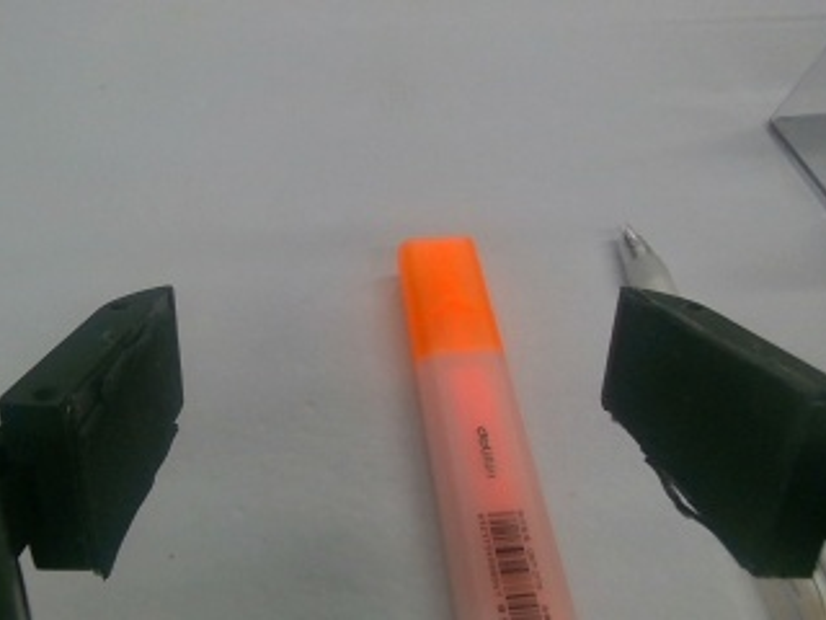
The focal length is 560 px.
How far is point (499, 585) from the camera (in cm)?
12.2
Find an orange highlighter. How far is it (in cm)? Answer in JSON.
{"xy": [507, 587], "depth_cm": 12.1}
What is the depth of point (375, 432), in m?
0.155
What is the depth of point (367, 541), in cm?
14.0
